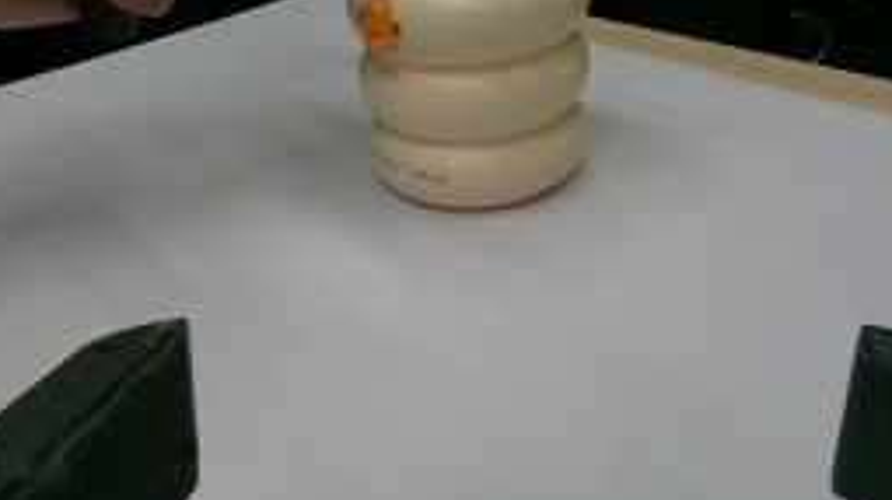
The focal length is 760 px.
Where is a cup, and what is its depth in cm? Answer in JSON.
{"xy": [473, 68], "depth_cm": 30.0}
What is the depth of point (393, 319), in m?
0.282
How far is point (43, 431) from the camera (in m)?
0.066
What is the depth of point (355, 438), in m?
0.236
